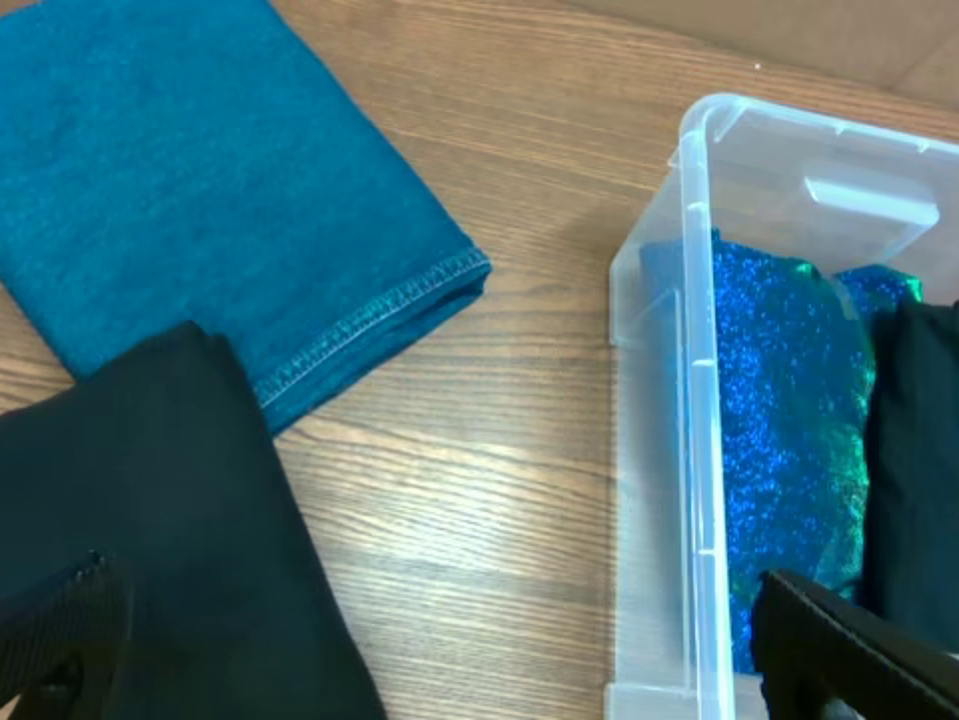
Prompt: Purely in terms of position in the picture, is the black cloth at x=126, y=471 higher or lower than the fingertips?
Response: The black cloth at x=126, y=471 is higher in the picture.

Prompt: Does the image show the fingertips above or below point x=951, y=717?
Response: The fingertips appear above point x=951, y=717 in the image.

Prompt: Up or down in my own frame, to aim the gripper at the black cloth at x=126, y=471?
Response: To aim directly at the black cloth at x=126, y=471, the end effector must shift, in its own frame, down.

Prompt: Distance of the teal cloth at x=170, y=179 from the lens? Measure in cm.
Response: The camera is 35.8 cm from the teal cloth at x=170, y=179.

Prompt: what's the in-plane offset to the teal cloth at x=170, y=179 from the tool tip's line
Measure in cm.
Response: Correction is 14.8 cm left and 0.5 cm up.

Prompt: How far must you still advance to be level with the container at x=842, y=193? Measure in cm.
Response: Looks like 31.7 cm.

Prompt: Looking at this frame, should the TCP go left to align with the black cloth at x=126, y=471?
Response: Yep.

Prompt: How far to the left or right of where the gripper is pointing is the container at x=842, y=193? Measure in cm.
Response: From here, 23.9 cm right.

